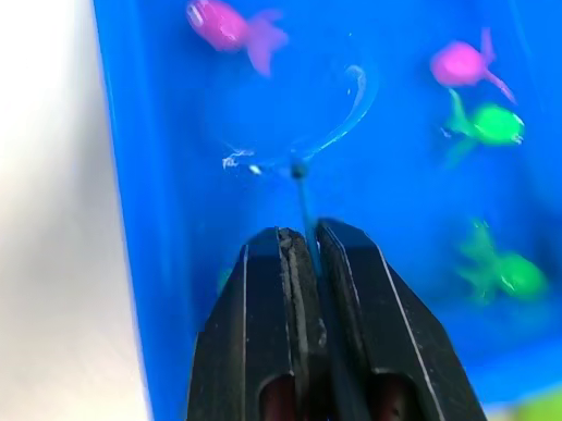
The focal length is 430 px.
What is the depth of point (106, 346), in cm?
14.1
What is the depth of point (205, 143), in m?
0.15
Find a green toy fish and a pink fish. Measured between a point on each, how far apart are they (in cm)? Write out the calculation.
Green toy fish: at (508, 272), depth ≈ 15.9 cm
Pink fish: at (215, 20), depth ≈ 14.4 cm
Difference in the image plane ≈ 14.0 cm
Depth difference = 15.9 - 14.4 = 1.5 cm
Total distance = sqrt(difference in the image plane^2 + depth difference^2) = sqrt(14.0^2 + 1.5^2) = 14.1 cm
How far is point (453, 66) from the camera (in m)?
0.17
